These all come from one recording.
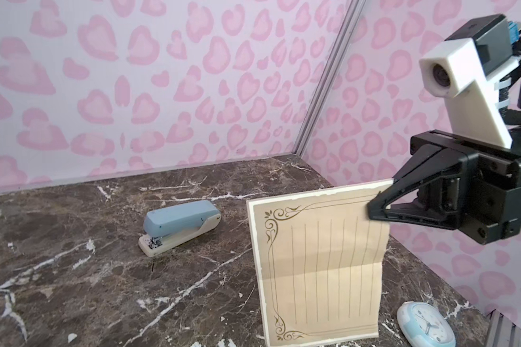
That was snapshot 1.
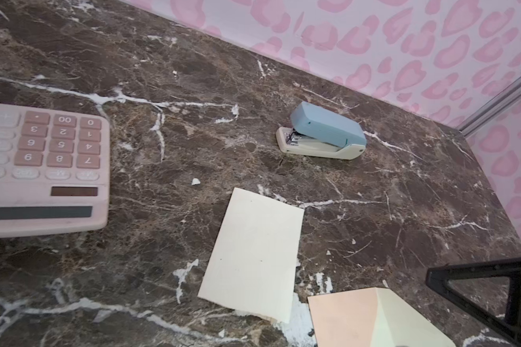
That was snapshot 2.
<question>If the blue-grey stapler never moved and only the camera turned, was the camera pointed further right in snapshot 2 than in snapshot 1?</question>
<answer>No</answer>
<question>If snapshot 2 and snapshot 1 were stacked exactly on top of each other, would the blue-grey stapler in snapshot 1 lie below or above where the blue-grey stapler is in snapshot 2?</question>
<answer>Below</answer>
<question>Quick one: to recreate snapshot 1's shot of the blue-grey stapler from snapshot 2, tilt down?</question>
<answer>No</answer>
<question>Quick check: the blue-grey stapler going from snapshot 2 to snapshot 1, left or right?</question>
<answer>Left</answer>
